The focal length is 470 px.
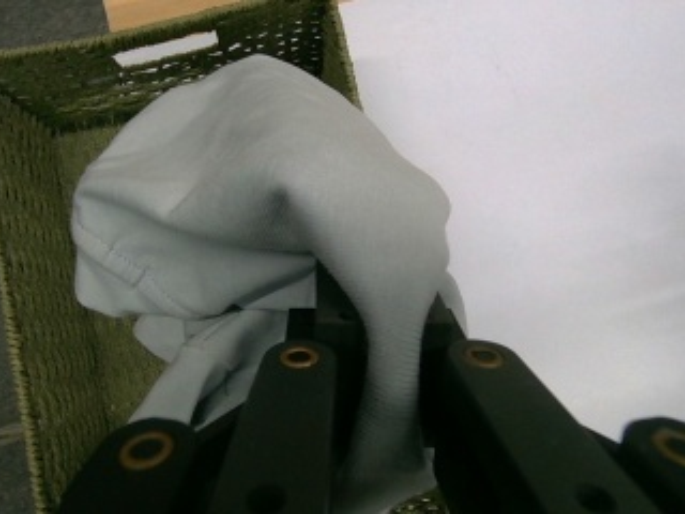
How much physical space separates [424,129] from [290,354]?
39.9cm

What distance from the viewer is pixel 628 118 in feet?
1.506

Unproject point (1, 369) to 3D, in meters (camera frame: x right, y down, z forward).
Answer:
(-0.812, 0.268, 1.053)

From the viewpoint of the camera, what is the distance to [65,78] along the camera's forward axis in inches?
13.45

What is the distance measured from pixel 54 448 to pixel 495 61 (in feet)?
1.606

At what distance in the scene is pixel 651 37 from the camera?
1.531ft

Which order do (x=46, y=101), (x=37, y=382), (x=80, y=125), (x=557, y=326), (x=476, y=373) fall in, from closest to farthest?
1. (x=476, y=373)
2. (x=37, y=382)
3. (x=46, y=101)
4. (x=80, y=125)
5. (x=557, y=326)

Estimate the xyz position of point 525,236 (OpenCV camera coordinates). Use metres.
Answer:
(0.170, -0.019, 0.443)

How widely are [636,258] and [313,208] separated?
18.06 inches

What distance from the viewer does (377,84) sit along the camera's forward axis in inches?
17.32

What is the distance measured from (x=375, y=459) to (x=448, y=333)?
27mm

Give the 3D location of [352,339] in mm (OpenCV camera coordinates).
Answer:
(2, 15, 85)

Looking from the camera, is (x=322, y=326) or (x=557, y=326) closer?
(x=322, y=326)

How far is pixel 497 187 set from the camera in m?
0.444

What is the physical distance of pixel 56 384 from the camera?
318 mm

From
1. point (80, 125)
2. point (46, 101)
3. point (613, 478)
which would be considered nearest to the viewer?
point (613, 478)

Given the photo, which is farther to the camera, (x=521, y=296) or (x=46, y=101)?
(x=521, y=296)

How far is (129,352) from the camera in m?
0.396

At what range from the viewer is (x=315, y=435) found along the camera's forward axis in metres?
0.057

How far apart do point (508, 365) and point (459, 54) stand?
1.436 ft

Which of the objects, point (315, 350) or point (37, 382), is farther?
point (37, 382)

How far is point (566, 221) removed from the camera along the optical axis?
44.7cm
